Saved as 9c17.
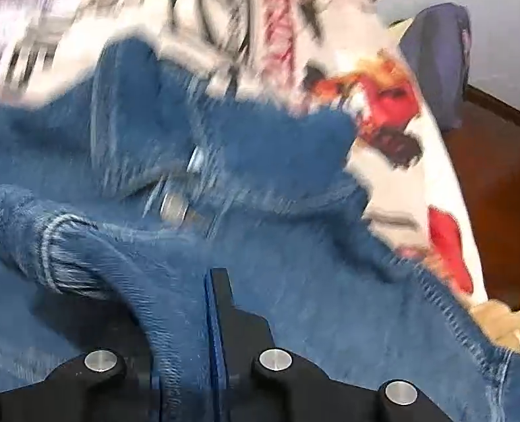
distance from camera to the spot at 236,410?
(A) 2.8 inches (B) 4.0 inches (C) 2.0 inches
A
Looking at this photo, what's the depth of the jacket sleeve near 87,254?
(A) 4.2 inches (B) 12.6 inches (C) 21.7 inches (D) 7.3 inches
A
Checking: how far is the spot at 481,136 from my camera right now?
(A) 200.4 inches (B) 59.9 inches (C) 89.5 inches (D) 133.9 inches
B
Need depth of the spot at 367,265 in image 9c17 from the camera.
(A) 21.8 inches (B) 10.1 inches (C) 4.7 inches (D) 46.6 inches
B
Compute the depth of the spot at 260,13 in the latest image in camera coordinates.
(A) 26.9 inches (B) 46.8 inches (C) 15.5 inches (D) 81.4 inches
C
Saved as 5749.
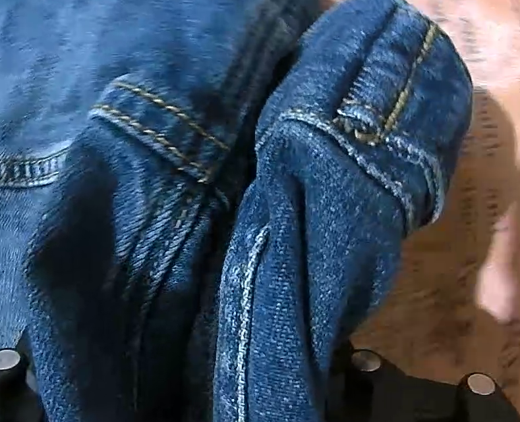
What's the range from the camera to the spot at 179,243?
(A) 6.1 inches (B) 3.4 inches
B
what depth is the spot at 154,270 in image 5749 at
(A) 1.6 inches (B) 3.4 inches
B
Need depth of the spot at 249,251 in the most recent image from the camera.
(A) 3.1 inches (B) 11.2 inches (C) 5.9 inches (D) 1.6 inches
A
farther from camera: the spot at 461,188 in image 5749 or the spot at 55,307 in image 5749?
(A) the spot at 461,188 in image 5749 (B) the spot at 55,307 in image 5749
A
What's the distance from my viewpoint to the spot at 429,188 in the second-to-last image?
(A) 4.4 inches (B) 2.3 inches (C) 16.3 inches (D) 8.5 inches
C
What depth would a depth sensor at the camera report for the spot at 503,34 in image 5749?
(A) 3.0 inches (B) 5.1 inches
B
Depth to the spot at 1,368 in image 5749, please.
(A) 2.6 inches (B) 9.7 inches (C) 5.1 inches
A
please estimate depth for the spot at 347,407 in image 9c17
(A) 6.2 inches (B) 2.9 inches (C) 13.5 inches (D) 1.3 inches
B
